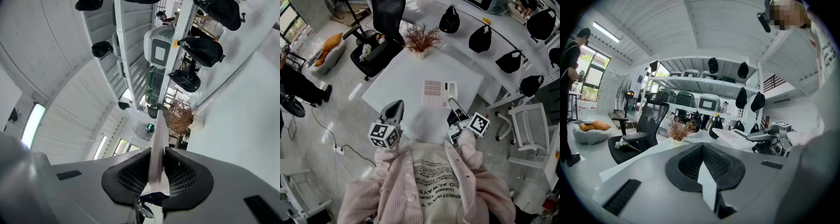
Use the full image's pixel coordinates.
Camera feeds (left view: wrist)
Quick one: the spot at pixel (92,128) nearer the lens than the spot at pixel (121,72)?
no
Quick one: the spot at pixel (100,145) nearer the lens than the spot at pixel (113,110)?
yes
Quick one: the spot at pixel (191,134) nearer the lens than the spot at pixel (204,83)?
yes
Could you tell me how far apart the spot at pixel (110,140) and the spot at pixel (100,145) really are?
1.67 m
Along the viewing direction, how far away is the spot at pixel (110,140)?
4.61 m
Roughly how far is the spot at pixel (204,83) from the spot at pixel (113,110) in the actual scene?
3.58 m
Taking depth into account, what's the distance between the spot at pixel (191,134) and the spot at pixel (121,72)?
1.11 m
